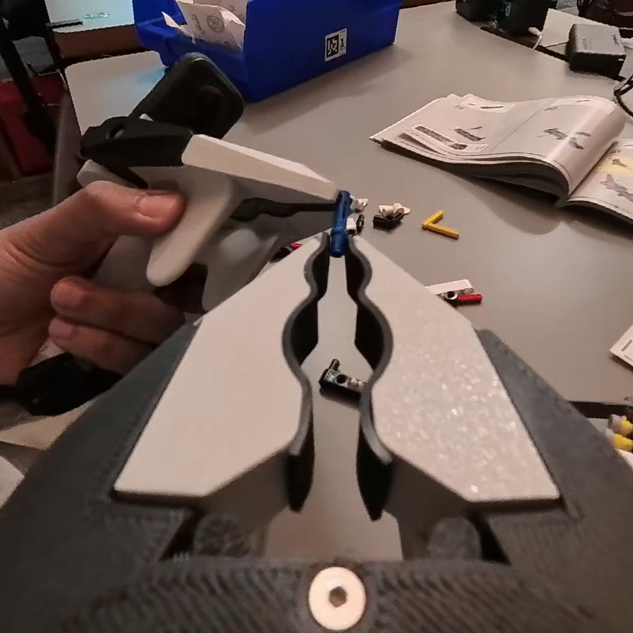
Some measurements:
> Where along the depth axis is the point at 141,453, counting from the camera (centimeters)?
7.3cm
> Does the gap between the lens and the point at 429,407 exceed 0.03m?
yes
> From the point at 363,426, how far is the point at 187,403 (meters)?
0.030m
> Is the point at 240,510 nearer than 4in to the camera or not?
yes
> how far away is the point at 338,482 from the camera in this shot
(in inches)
8.5in
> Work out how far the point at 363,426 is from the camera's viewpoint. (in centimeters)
7.7cm
